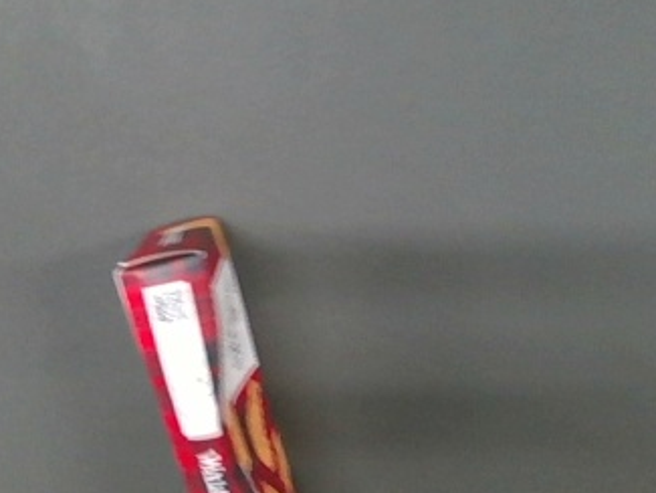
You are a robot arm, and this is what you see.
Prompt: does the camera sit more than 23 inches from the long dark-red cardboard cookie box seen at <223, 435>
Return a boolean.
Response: False

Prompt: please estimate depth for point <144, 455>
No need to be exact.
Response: Looks like 47 centimeters.

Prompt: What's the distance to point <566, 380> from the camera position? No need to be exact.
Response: Maybe 47 centimeters.

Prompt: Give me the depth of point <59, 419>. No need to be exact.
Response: Its depth is about 46 centimeters.

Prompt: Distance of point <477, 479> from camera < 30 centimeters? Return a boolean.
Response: False

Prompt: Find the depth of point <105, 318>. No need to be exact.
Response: Approximately 45 centimeters.

